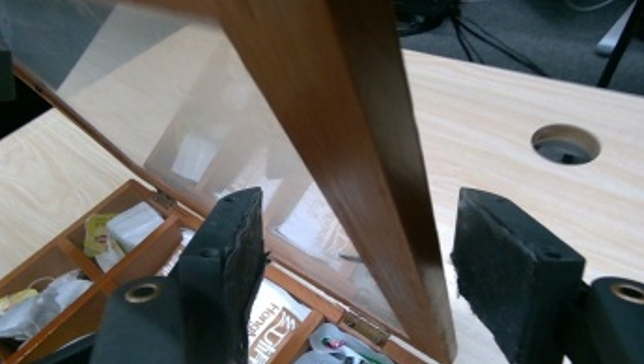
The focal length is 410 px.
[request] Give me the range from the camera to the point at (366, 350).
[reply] 194 mm
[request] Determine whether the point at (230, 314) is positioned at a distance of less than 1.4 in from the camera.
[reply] No
